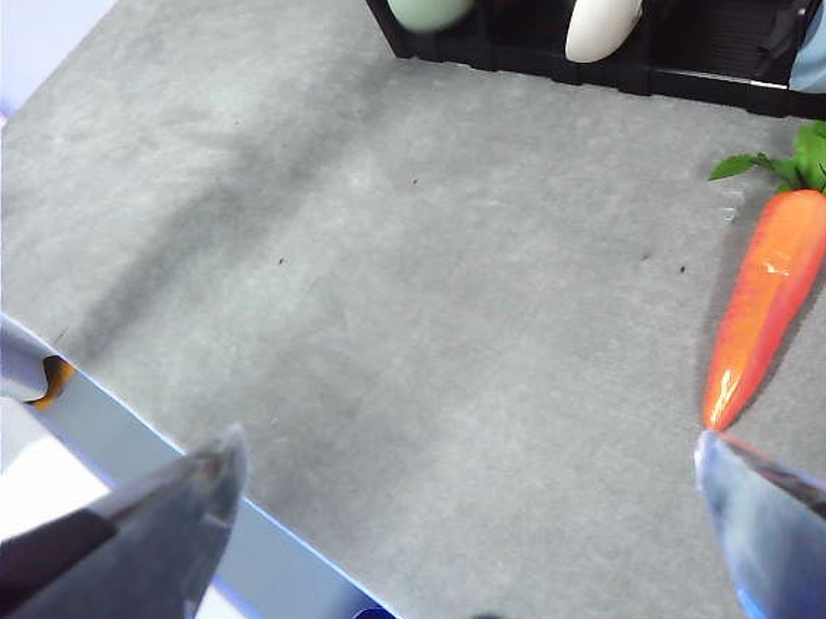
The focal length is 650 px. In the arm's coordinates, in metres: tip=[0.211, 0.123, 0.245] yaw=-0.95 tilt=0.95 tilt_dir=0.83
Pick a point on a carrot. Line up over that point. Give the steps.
Carrot: pixel (765, 303)
Where the gripper would land: (604, 614)
Error right in the picture ≈ 0.100 m
Error up in the picture ≈ 0.140 m
Picture right, in the arm's axes = (cos(yaw), sin(yaw)) = (cos(-0.95), sin(-0.95)) = (0.582, -0.813)
Picture up, in the arm's axes = (-sin(yaw), cos(yaw)) = (0.813, 0.582)
Move = error right × picture right + error up × picture up = 0.100 × (0.582, -0.813) + 0.140 × (0.813, 0.582) = (0.172, 0.000) m
Target = tip + move = (0.211, 0.123) + (0.172, 0.000) = (0.383, 0.123) m
Distance to move = √(0.172² + 0.000²) = 0.172 m
Lined up before the move (within 0.02 m)? 0.172 ≥ 0.02, so no
